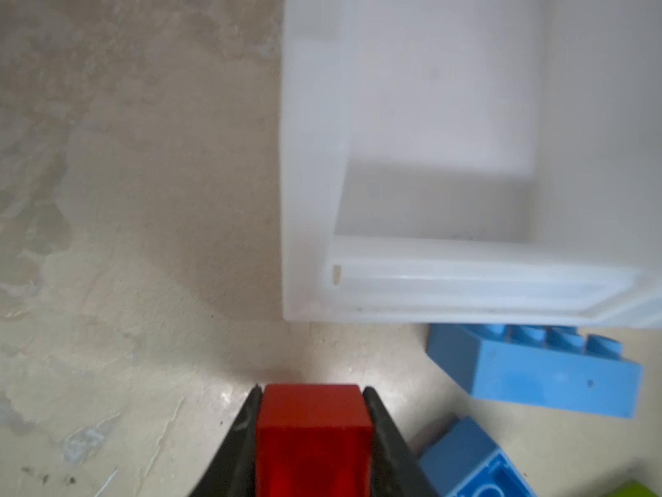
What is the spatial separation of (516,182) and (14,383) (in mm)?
224

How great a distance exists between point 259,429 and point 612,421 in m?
0.18

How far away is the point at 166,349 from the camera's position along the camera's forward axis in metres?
0.11

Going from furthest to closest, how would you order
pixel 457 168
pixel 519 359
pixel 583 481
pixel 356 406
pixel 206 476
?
pixel 583 481 > pixel 457 168 > pixel 519 359 > pixel 356 406 > pixel 206 476

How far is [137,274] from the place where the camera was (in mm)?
109

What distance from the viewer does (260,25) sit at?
10.8 centimetres

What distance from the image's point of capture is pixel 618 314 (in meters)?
0.10

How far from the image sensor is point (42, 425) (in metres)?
0.11

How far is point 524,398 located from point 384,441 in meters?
0.06

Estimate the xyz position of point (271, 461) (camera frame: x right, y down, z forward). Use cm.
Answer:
(-1.5, 5.0, 7.0)

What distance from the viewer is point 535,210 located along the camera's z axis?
128 mm

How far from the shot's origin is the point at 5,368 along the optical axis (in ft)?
0.34

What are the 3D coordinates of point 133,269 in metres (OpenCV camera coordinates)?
(-0.081, 0.008, 0.108)

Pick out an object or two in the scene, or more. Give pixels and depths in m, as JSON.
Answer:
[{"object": "light blue brick", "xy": [476, 465], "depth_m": 0.113}, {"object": "small red brick", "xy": [313, 435], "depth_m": 0.070}, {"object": "tabletop", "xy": [101, 258], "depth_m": 0.106}]

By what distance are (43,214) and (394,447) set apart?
0.472ft

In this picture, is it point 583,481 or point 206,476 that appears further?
point 583,481

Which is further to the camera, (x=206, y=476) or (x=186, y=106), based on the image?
(x=186, y=106)

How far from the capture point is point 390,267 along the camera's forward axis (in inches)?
3.07
